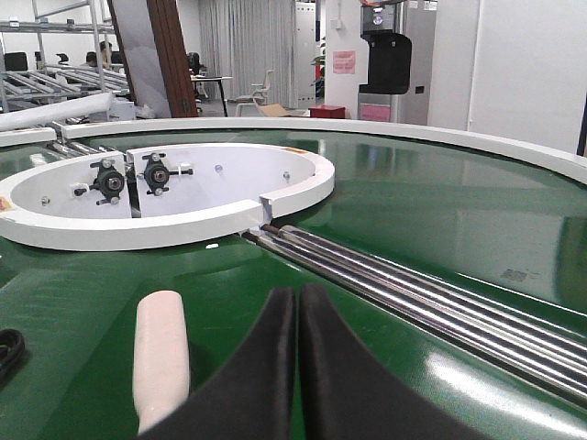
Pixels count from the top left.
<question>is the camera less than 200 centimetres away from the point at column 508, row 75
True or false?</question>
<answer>false</answer>
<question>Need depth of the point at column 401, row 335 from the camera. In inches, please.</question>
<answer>Around 17.0 inches.</answer>
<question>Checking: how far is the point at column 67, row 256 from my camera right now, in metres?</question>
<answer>Approximately 0.608 metres.</answer>
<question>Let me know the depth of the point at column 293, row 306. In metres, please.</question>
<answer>Looks like 0.104 metres.</answer>
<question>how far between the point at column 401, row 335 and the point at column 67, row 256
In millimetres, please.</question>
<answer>444 millimetres or so.</answer>
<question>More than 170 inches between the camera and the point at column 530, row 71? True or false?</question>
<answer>false</answer>
